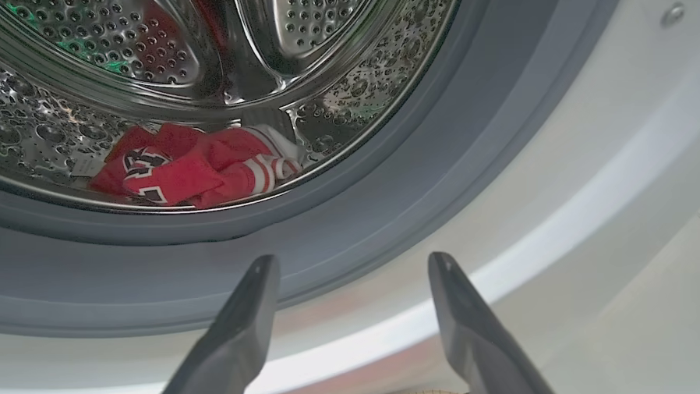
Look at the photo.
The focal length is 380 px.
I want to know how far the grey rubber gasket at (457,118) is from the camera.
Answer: 0.162 m.
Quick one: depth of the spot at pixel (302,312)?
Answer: 0.230 m.
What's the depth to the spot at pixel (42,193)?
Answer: 0.191 m.
